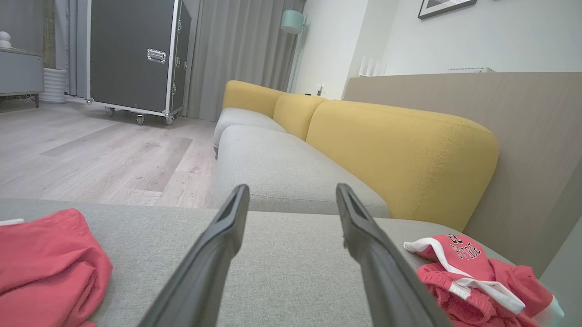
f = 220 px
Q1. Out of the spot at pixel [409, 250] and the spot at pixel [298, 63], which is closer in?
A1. the spot at pixel [409, 250]

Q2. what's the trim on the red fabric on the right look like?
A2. White stripes along the edges

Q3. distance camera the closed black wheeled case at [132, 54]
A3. 1.96 metres

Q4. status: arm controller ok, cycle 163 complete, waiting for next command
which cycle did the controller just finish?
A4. Cycle 163

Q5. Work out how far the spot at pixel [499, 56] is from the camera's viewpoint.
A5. 1.05 metres

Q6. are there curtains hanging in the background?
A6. Yes, grey ones

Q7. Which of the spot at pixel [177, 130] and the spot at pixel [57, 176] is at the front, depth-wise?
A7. the spot at pixel [57, 176]

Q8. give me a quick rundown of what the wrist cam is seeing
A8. A living room with a grey and yellow sofa, red clothing on the grey surface up front, and a big dark wheeled case near the curtains, with two gripper fingers in view.

